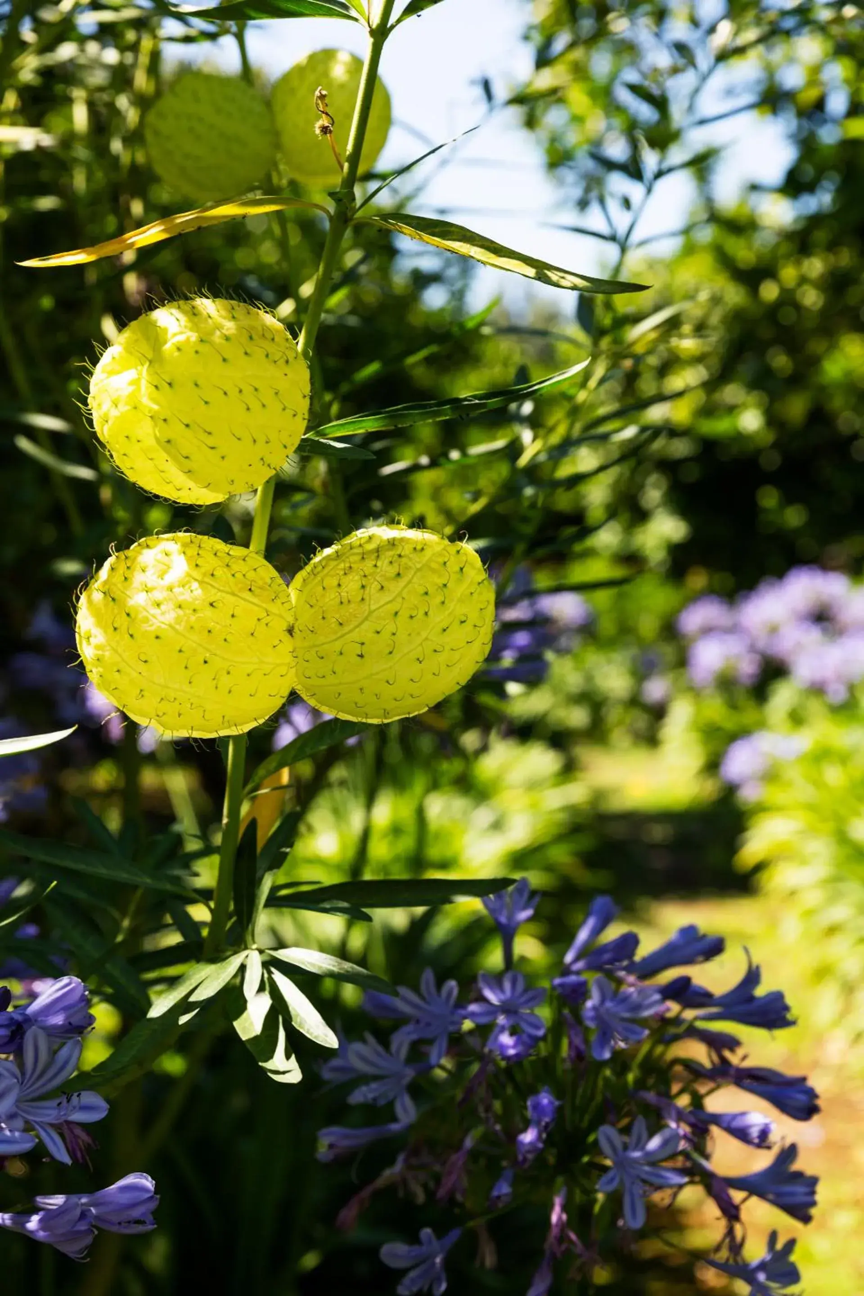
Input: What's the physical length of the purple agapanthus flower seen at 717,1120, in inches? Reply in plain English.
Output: At its longest, the purple agapanthus flower seen at 717,1120 measures roughly 1.9 in.
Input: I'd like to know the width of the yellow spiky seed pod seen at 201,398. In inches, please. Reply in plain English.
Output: The real-world width of the yellow spiky seed pod seen at 201,398 is close to 2.1 in.
